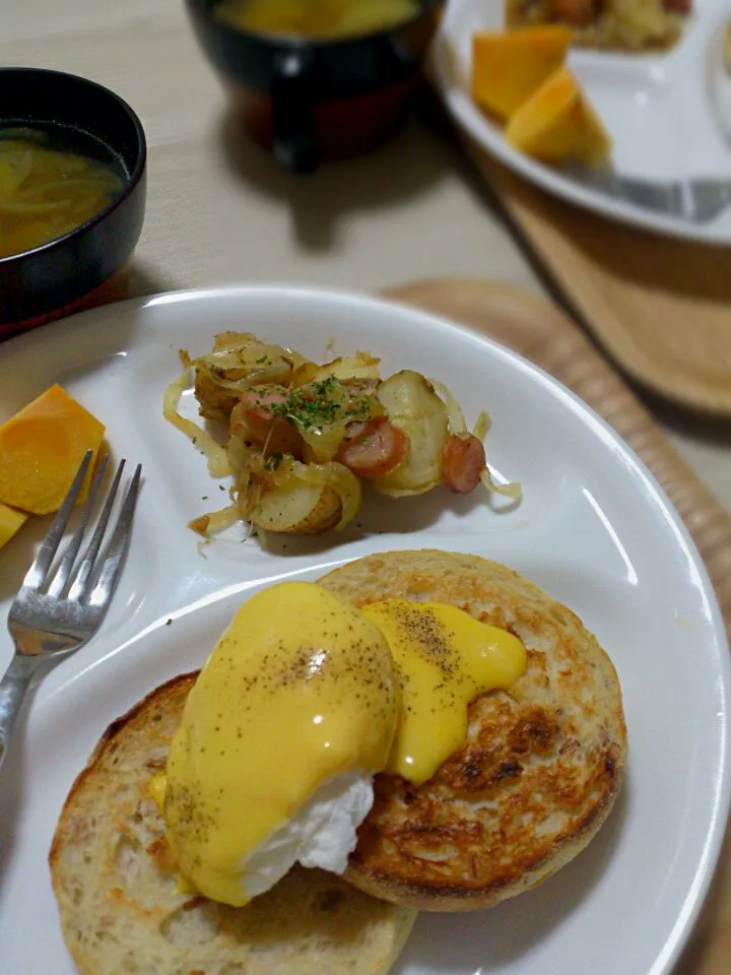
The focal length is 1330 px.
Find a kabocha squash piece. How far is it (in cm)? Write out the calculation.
Location: (559, 124)
Edges: (522, 106), (610, 149)
Span in the image = √((610 − 522)² + (149 − 106)²) = 98 px
Real span ≈ 3.8 cm
Distance = focal length × real span ÷ span in the image = 1330 × 3.8 ÷ 98 = 51.6 cm
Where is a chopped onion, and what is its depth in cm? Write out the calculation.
Location: (191, 427)
Edges: (181, 350), (220, 476)
Span in the image = √((220 − 181)² + (476 − 350)²) = 132 px
Real span ≈ 4.0 cm
Distance = focal length × real span ÷ span in the image = 1330 × 4.0 ÷ 132 = 40.3 cm
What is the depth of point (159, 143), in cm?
36.7
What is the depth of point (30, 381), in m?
0.39
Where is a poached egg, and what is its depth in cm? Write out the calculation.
Location: (317, 728)
Edges: (171, 844), (460, 609)
Span in the image = √((460 − 171)² + (844 − 609)²) = 372 px
Real span ≈ 8.9 cm
Distance = focal length × real span ÷ span in the image = 1330 × 8.9 ÷ 372 = 31.8 cm
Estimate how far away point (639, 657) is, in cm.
37.6
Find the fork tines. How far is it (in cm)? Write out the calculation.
Location: (91, 564)
Edges: (61, 598), (122, 460)
Span in the image = √((122 − 61)² + (598 − 460)²) = 151 px
Real span ≈ 4.2 cm
Distance = focal length × real span ÷ span in the image = 1330 × 4.2 ÷ 151 = 37.0 cm
